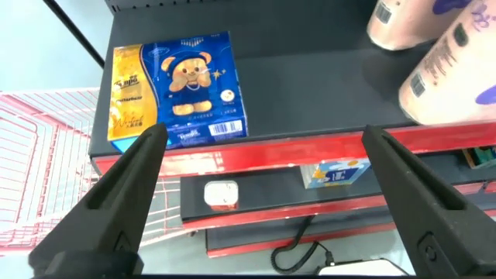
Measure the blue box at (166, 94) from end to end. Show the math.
Physical span ≈ 15.1 cm
Edge pixels: (111, 102), (238, 84)
Span in the image = √((238 - 111)² + (102 - 84)²) = 128 px
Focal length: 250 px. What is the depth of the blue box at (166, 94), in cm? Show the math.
Distance from the camera = focal length × physical span / span in the image = 250 × 15.1 / 128 = 29.5 cm
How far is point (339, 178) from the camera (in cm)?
65.1
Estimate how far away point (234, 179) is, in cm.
73.0
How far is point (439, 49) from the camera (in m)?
0.26
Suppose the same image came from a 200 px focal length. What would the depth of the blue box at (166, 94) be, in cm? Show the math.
Distance from the camera = focal length × physical span / span in the image = 200 × 15.1 / 128 = 23.6 cm
